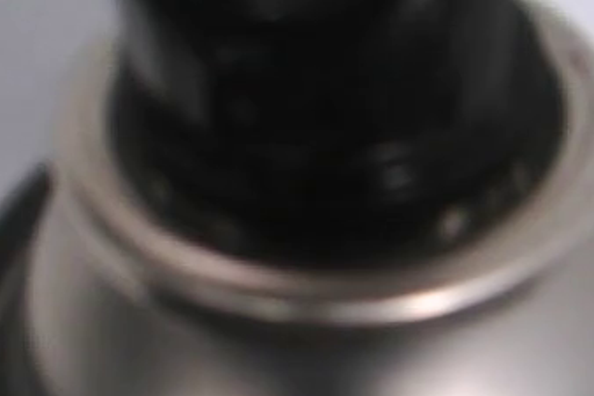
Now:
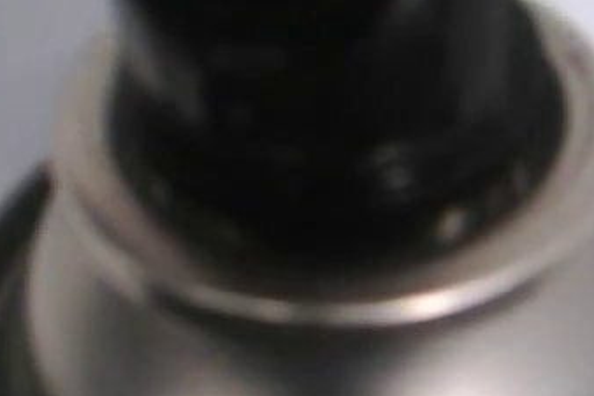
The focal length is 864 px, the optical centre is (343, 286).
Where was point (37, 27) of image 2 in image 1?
[41, 41]
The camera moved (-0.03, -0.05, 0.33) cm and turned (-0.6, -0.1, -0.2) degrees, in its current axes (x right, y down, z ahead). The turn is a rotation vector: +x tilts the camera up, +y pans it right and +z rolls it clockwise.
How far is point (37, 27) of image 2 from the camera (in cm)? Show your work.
Match in image 1: (41, 41)
Lens distortion: small
Corrected for the turn = (41, 41) rotated by (0.6, 0.1, 0.2) degrees = (43, 30)
Shift in x = 43 - 37 = 6 px, too small to triangulate
Estimated depth ≈ 15.9 cm
